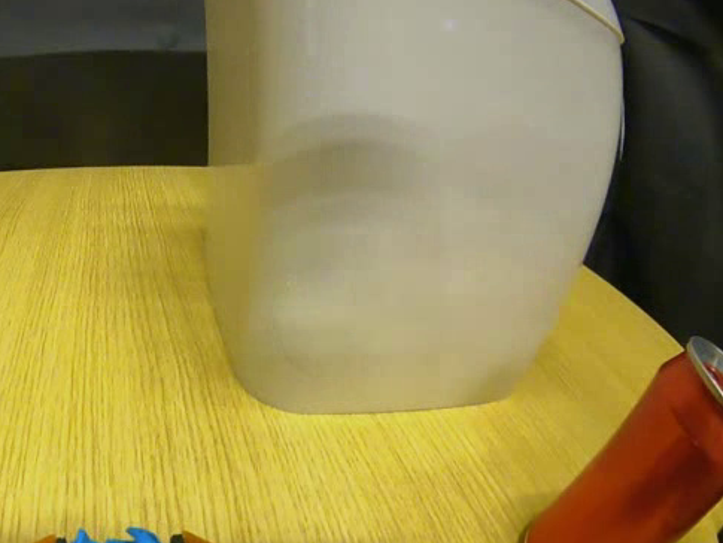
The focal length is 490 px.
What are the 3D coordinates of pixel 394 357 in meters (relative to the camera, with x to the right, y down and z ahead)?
(0.015, 0.039, 0.202)

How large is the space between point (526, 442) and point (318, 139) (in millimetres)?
195

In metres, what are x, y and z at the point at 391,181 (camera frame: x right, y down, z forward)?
(0.012, -0.034, 0.163)

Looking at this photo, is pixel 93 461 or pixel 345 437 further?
pixel 345 437

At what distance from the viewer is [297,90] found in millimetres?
144

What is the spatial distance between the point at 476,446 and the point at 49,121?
56.8 cm

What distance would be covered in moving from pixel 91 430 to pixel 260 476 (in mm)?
69

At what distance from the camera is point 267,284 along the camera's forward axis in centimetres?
17.6

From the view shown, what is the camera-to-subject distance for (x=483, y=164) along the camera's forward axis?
0.569 feet

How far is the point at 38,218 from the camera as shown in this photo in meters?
0.33

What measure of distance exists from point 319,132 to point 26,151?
0.50 m

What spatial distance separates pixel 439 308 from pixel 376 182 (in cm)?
6.5

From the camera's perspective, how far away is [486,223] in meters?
0.19

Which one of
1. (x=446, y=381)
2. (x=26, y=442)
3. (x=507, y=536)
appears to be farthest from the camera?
(x=446, y=381)

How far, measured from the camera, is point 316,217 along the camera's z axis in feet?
0.54

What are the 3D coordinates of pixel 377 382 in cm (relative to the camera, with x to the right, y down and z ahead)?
(0.9, 5.3, 20.6)

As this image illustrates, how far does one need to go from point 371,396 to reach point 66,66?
53.2 cm

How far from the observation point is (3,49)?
403mm

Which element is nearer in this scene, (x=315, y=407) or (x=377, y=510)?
(x=377, y=510)

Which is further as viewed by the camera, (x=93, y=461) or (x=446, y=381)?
(x=446, y=381)

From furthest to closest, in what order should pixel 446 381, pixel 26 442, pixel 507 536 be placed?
pixel 446 381, pixel 507 536, pixel 26 442

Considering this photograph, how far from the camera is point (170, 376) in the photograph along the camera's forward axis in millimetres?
194

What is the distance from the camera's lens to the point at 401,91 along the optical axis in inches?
5.90
